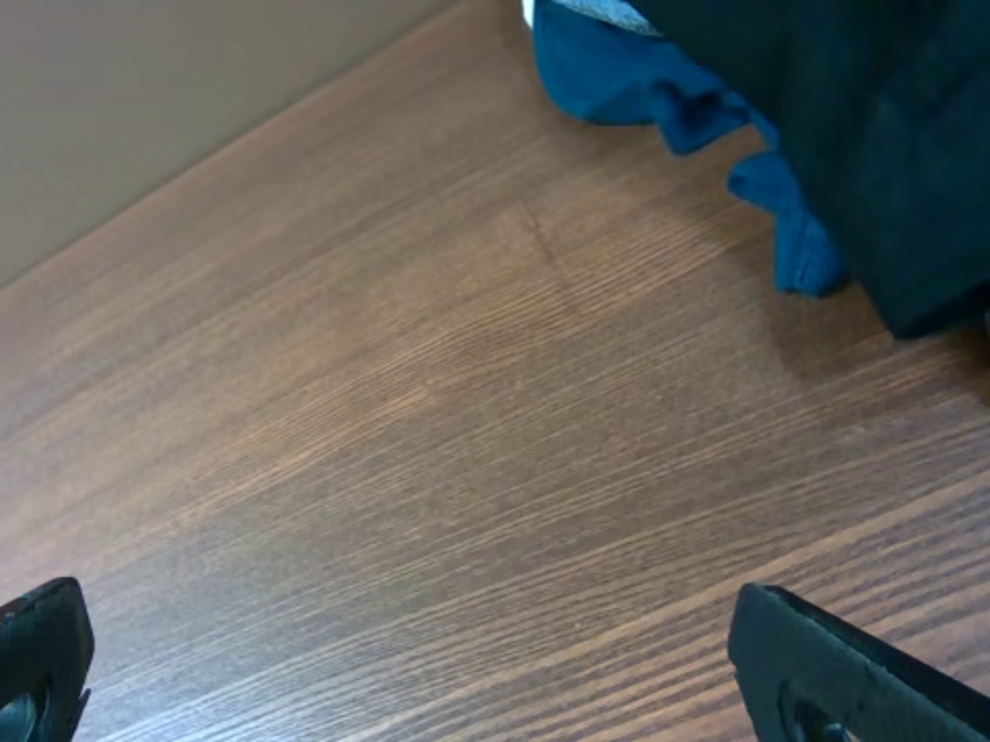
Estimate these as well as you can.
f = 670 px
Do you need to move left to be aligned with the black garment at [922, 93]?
no
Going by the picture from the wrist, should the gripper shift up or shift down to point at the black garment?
up
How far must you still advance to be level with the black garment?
13.5cm
